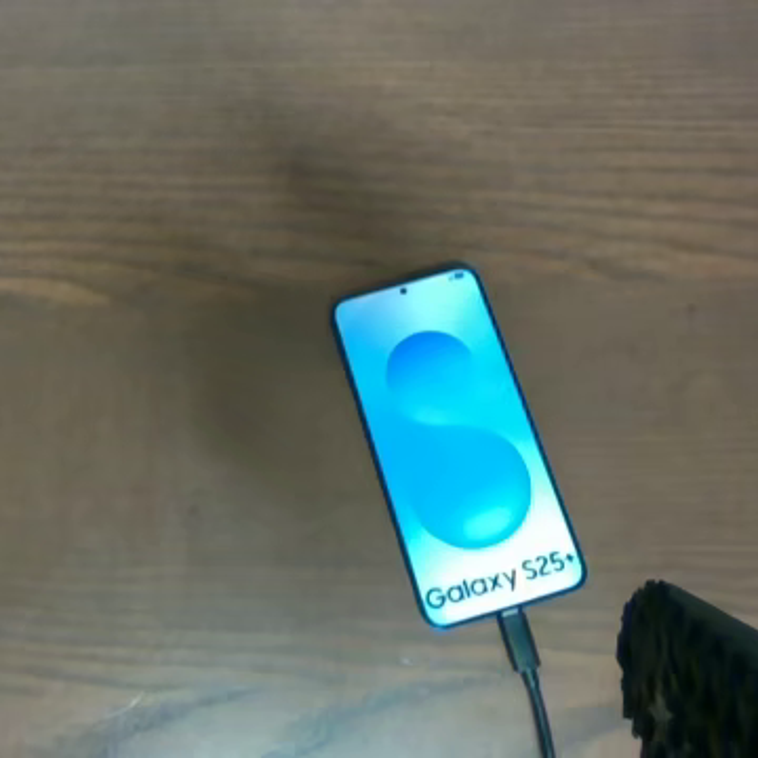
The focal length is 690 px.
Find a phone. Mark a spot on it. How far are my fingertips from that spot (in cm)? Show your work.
Where the fingertips would meet: at (293, 622), depth: about 9.5 cm
Phone: at (489, 546), depth: about 30.1 cm
Ahead = object depth - fingertip depth = 30.1 - 9.5 = 20.6 cm
Right of the fingertips: about 8.4 cm
Down from the fingertips: about 4.0 cm
Straight-line distance = sqrt(ahead^2 + right^2 + down^2) = sqrt(20.6^2 + 8.4^2 + 4.0^2) = 22.6 cm
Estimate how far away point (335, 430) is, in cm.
32.6
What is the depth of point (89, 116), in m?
0.376
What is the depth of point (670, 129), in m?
0.367
